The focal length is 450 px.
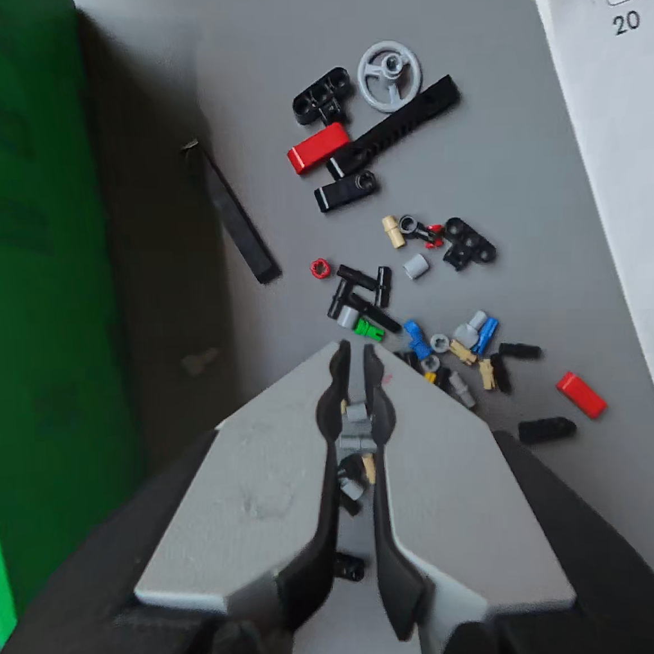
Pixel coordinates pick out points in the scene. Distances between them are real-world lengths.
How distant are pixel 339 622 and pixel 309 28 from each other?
9.67 inches

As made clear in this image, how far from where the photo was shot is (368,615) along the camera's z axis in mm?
194

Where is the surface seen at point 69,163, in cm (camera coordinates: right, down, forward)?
(-7.9, -4.9, 15.7)

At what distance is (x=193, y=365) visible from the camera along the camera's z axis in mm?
182

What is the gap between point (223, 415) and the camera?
0.190 m

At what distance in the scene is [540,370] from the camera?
0.188 meters

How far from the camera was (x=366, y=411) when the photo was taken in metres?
0.184

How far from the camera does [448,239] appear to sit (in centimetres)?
18.2

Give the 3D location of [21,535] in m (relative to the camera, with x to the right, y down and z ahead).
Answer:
(-0.065, 0.046, 0.097)

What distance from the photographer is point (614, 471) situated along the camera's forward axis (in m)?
0.189

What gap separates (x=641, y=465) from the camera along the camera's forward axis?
0.189 meters

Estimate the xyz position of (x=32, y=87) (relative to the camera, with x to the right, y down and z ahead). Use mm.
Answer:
(-79, -63, 140)

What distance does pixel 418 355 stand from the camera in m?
0.184

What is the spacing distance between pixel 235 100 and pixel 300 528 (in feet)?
0.539
